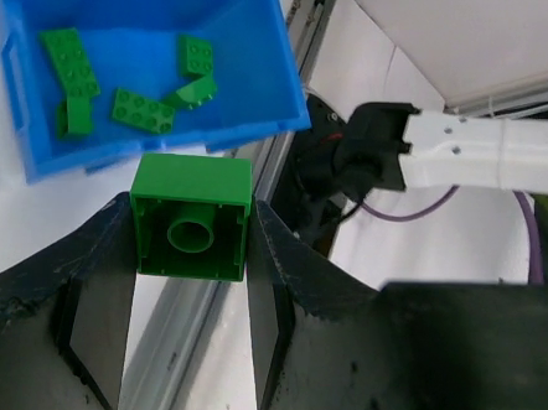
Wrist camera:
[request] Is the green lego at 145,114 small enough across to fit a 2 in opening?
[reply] yep
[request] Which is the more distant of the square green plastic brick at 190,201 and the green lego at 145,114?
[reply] the green lego
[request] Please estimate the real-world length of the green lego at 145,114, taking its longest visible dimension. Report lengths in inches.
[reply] 2.4 in
